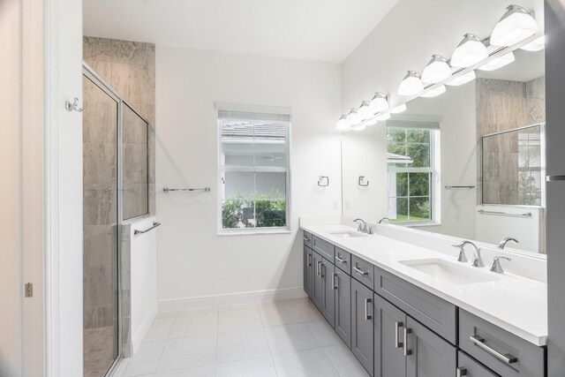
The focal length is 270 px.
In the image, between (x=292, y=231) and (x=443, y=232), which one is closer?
(x=443, y=232)

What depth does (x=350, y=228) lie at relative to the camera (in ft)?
9.88

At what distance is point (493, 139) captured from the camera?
1514 millimetres

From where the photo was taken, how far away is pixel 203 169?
293 centimetres

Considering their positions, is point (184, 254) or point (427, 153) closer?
point (427, 153)

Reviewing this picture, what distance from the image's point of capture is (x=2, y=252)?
3.36 feet

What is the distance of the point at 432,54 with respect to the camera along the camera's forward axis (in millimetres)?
1938

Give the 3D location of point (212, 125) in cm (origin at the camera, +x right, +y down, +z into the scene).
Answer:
(-77, -69, 296)

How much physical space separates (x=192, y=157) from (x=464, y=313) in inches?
104

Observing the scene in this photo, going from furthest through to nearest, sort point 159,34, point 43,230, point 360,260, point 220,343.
point 159,34 → point 220,343 → point 360,260 → point 43,230

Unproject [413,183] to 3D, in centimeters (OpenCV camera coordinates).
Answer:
(108, -4, 220)

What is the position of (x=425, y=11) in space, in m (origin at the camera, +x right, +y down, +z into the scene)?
(1.06, -1.32, 2.00)

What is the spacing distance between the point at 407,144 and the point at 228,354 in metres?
2.23

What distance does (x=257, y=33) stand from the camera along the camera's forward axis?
267 centimetres

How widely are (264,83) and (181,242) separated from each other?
2.01 metres

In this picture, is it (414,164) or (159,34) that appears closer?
(414,164)

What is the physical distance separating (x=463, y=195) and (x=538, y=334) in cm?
110

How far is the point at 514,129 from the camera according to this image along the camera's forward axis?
140 cm

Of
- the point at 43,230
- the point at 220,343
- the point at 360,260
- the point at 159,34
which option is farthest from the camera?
the point at 159,34

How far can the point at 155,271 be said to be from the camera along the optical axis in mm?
2805

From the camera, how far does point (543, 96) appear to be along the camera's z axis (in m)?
1.23

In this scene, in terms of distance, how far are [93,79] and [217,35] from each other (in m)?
1.43

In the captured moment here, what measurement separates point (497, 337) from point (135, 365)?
2268mm
